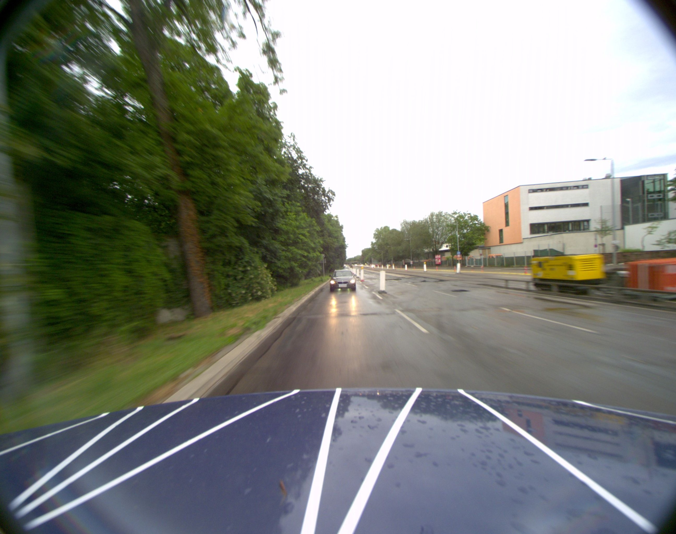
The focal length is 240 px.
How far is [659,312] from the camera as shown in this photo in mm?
6705

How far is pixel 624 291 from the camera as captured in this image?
764cm

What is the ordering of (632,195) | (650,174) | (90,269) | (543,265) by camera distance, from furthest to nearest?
(632,195)
(650,174)
(543,265)
(90,269)

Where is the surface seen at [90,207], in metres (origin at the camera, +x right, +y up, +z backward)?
(-7.78, 1.93, -7.43)

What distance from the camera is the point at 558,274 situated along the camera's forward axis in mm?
10184

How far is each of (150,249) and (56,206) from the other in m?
2.46

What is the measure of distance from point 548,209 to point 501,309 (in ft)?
156

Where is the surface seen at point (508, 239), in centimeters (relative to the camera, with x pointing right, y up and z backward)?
(3292, 585, -4620)

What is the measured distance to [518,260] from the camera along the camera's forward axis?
36575 mm

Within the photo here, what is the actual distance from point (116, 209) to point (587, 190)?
61.7 m

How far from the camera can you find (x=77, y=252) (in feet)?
20.8

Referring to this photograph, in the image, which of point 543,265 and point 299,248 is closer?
point 543,265

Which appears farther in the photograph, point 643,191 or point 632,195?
point 632,195

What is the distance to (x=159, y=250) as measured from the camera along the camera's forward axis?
10.5m

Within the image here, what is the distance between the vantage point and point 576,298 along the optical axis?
9.26 meters

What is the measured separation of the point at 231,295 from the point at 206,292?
157 cm

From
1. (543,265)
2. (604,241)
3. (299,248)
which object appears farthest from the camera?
(604,241)

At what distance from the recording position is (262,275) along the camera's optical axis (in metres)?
14.1

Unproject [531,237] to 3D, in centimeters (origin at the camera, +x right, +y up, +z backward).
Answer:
(3272, 538, -4037)

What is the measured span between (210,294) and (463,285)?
15.2 m

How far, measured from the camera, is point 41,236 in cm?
589

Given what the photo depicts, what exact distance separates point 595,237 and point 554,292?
27739 millimetres

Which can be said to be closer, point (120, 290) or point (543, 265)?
point (120, 290)
